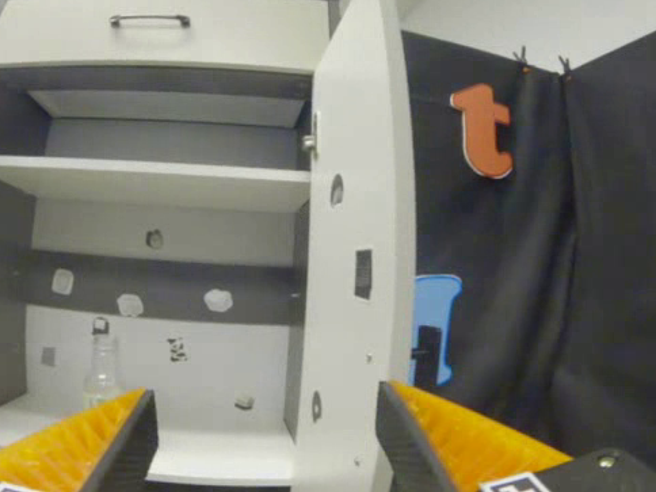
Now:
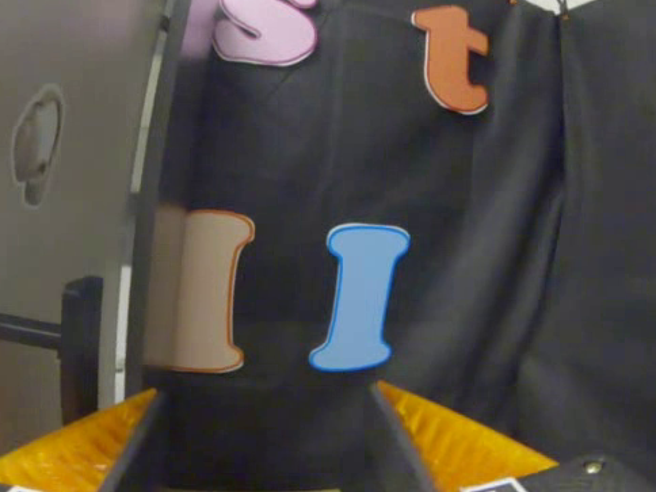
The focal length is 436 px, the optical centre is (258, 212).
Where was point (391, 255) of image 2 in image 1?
[448, 297]
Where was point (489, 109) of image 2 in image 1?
[514, 171]
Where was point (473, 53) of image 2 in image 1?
[499, 124]
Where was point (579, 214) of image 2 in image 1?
[590, 249]
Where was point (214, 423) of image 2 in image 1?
hidden
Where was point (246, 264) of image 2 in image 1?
hidden
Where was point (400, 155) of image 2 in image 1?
[450, 217]
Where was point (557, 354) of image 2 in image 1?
[582, 364]
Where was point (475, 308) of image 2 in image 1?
[514, 333]
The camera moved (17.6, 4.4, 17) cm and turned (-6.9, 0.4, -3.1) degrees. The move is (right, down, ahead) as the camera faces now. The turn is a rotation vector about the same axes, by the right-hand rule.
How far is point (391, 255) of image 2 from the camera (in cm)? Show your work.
In image 1: (448, 297)
Lens distortion: too large to triangulate
Estimated depth: about 76.0 cm
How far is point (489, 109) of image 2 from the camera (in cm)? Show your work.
In image 1: (514, 171)
Lens distortion: too large to triangulate
Estimated depth: about 81.9 cm
